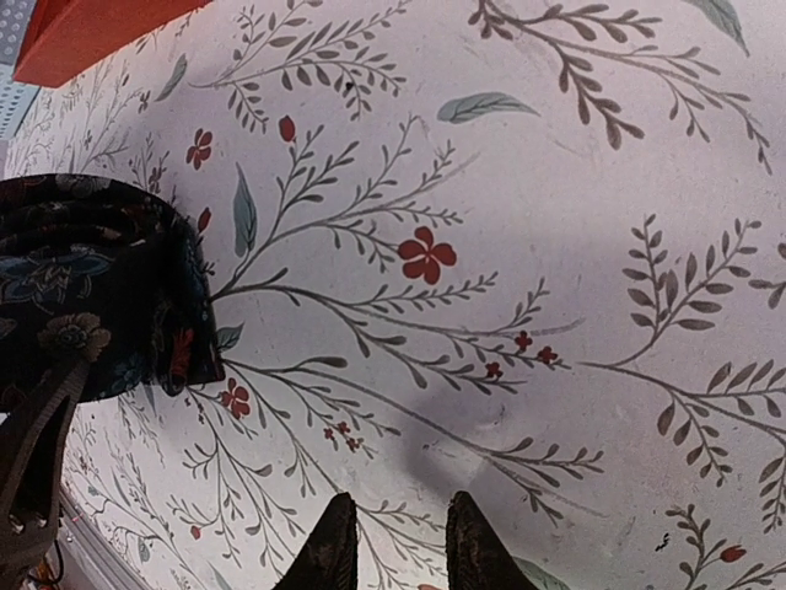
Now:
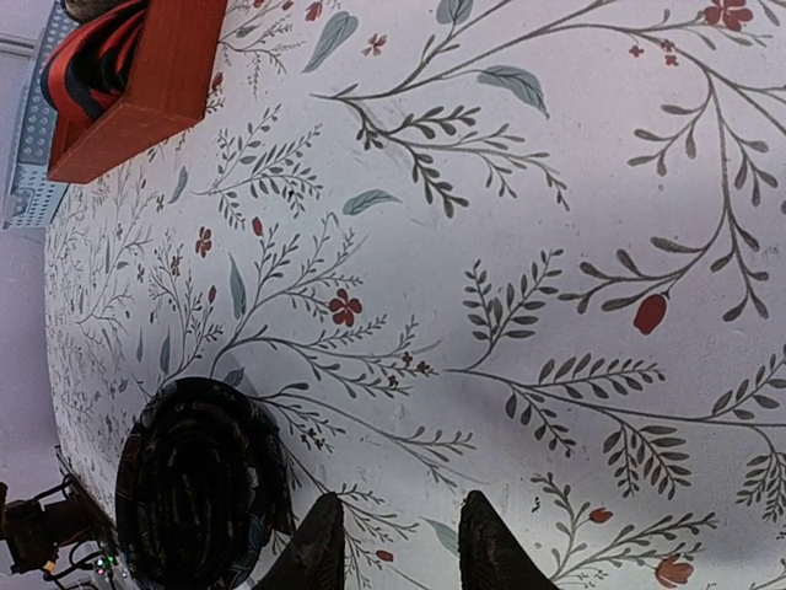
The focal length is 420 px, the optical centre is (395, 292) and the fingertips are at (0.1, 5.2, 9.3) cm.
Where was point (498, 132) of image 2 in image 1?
[685, 54]
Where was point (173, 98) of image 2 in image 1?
out of view
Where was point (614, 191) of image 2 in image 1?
out of view
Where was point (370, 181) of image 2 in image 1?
[488, 80]
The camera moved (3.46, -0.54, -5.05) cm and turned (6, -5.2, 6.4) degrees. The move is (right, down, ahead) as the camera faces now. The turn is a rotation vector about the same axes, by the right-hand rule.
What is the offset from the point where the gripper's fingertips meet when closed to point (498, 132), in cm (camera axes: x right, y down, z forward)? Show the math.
Match in image 1: (685, 54)
Lens distortion: too large to triangulate
Estimated depth: about 11.8 cm
Right of the camera: about 3.1 cm
Down from the camera: about -4.8 cm
From the fingertips = (right, down, depth) - fingertips = (3.1, -4.8, 11.8) - (0.1, 5.2, 9.3) = (3.0, -10.0, 2.5) cm
Between the fingers? no
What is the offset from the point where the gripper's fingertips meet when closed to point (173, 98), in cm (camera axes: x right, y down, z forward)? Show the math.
Match in image 1: out of view, so can't triangulate
Estimated depth: about 19.2 cm
Right of the camera: about -12.2 cm
Down from the camera: about -10.6 cm
From the fingertips = (right, down, depth) - fingertips = (-12.2, -10.6, 19.2) - (0.1, 5.2, 9.3) = (-12.3, -15.8, 9.9) cm
Between the fingers? no
